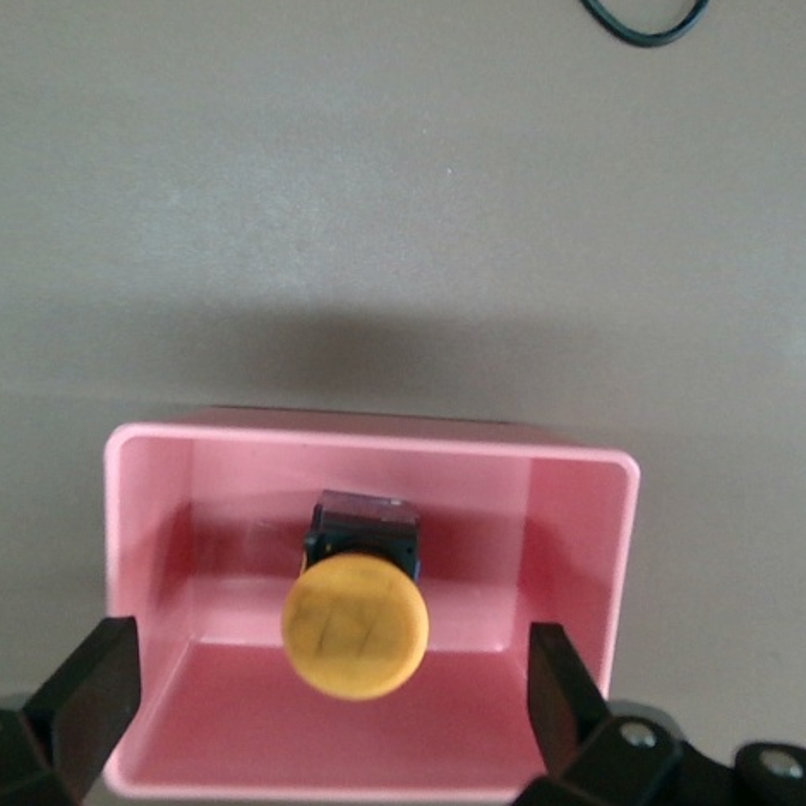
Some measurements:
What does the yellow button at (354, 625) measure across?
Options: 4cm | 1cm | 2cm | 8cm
4cm
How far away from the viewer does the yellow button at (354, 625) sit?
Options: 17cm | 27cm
17cm
